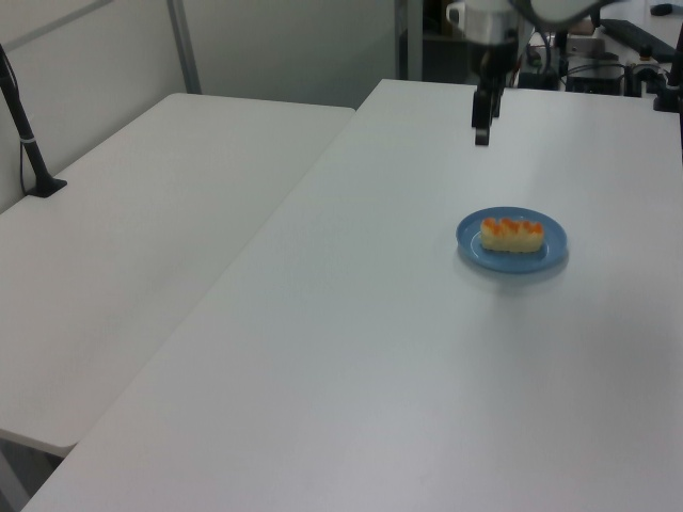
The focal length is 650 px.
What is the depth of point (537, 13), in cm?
81.5
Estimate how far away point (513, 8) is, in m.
0.920
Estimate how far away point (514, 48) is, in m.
0.971
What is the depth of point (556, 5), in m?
0.799
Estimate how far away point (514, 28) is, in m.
0.935
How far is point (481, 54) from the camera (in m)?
0.968
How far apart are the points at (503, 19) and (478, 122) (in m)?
0.157
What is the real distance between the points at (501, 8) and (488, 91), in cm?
12.8
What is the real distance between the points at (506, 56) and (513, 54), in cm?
1.7
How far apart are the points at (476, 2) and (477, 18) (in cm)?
2.2
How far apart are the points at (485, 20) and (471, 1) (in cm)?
3.4
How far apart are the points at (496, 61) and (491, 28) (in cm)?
5.5
